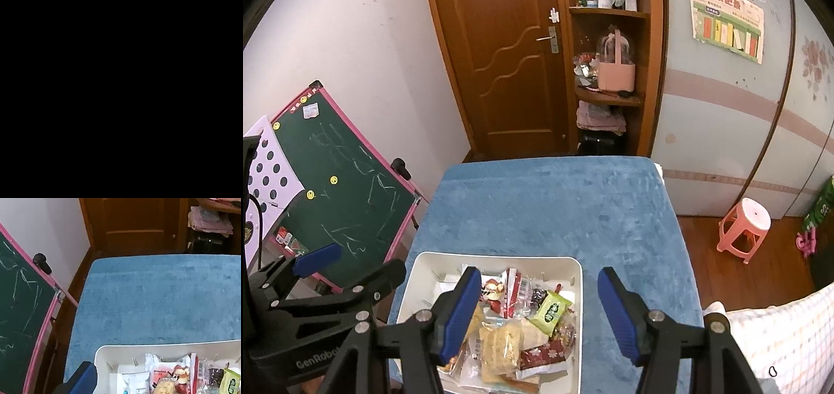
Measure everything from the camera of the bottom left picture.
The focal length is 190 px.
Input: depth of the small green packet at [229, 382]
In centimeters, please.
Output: I'd estimate 30.5 cm.
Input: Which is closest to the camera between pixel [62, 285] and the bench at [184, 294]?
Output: That would be the bench at [184, 294].
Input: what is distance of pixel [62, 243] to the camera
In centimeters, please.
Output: About 139.9 cm.
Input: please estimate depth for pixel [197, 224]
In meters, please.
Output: The depth is 1.152 m.
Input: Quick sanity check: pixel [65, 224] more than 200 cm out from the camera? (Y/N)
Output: N
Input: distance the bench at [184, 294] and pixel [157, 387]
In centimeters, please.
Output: 30.9 cm
